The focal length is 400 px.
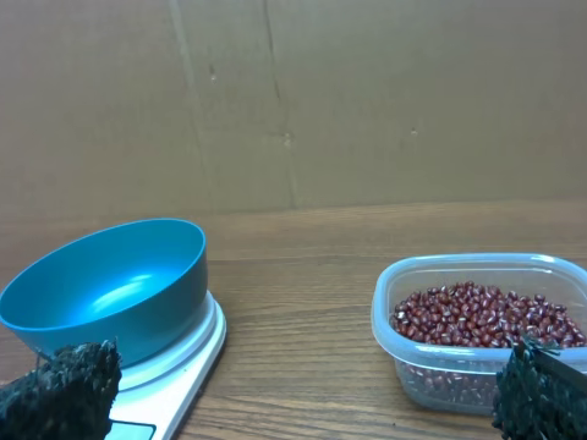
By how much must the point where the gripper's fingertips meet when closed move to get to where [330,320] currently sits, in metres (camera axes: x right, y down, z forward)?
(0.032, 0.065, 0.297)

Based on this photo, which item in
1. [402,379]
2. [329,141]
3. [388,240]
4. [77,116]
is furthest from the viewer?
[77,116]

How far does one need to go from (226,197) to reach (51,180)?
0.341 m

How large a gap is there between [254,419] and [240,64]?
47.4cm

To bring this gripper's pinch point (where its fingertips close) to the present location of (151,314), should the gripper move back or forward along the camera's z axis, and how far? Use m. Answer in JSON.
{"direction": "forward", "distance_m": 0.204}

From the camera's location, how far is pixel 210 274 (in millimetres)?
511

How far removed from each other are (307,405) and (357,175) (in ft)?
1.252

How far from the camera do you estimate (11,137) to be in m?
0.731

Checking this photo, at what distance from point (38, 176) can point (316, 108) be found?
54.0 cm

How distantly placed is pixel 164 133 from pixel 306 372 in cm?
47.4

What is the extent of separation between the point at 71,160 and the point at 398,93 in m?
0.573

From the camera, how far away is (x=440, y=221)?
0.542 metres

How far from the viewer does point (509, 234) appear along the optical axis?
0.484m

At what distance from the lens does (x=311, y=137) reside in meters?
0.604

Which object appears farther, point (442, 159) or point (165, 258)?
point (442, 159)

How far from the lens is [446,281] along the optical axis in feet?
1.082

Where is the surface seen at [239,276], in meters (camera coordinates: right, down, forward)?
(-0.066, 0.070, 0.494)

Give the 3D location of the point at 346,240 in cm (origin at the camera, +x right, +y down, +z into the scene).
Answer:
(7.3, 2.7, 53.6)

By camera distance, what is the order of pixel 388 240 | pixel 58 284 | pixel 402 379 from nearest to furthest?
pixel 402 379
pixel 58 284
pixel 388 240

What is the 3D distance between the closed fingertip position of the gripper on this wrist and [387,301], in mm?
215

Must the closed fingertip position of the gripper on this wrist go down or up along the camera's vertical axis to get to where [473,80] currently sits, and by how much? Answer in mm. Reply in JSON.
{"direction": "up", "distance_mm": 223}

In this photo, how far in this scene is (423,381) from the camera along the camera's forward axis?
0.856 feet

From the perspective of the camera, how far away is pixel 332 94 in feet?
1.870

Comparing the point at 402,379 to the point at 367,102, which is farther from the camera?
the point at 367,102

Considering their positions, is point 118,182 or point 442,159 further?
point 118,182

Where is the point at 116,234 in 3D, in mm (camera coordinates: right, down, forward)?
(-182, 15, 419)

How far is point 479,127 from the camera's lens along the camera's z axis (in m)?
0.541
